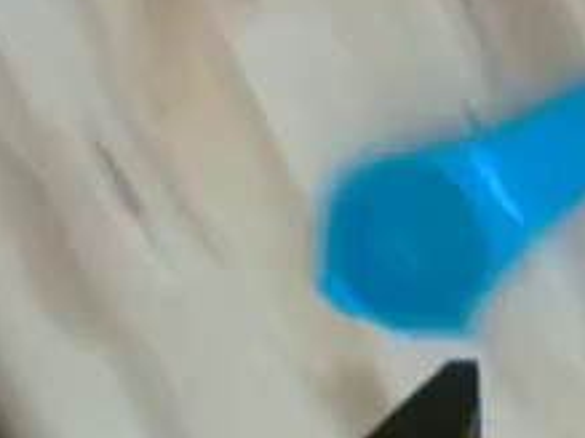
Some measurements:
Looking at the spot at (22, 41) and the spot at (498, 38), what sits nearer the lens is the spot at (498, 38).
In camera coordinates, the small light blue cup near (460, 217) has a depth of 30.5 cm.
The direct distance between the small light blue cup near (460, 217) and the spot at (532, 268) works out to 4.0 cm.
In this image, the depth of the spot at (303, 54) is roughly 35.0 cm.
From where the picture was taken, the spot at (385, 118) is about 33.8 cm away.
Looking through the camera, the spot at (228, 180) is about 38.0 cm away.
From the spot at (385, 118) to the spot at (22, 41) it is 17.8 cm.
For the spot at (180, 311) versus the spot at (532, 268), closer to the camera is the spot at (532, 268).
